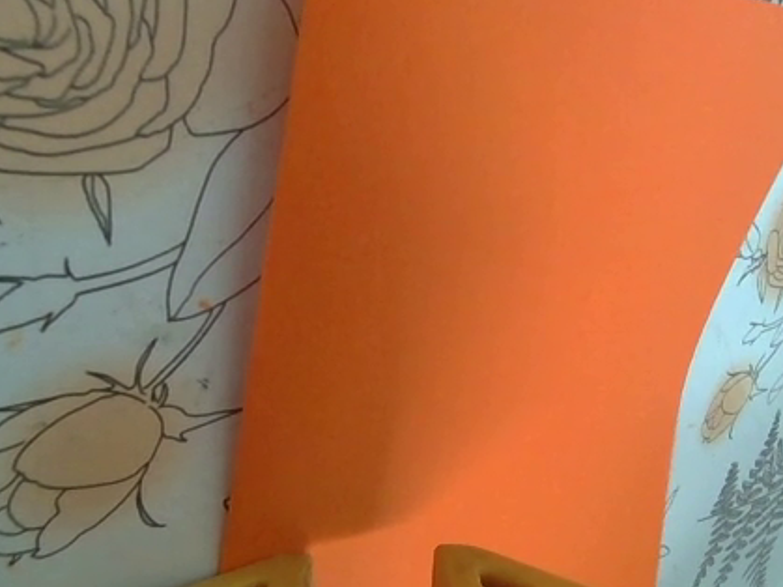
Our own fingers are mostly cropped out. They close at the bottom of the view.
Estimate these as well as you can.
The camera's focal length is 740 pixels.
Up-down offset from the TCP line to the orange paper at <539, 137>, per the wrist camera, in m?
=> Up 0.053 metres.
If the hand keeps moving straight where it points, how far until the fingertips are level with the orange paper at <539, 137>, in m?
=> About 0.017 metres.
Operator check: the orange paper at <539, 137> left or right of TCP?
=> Right.
